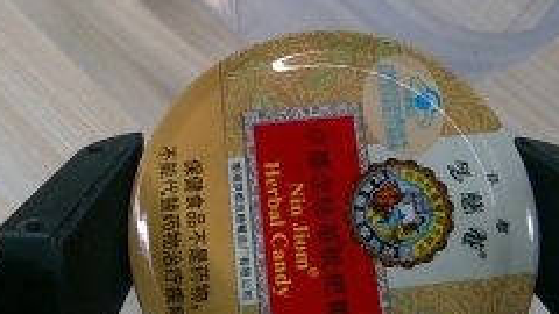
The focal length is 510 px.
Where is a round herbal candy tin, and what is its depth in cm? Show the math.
Pixel: (334, 252)
Edges: (133, 216), (534, 216)
Span in the image = 534 − 133 = 401 px
Actual span ≈ 6.3 cm
Distance from the camera = focal length × actual span / span in the image = 510 × 6.3 / 401 = 8.0 cm
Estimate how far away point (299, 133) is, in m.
0.082
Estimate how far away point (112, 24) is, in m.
0.240
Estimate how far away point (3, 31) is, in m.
0.235
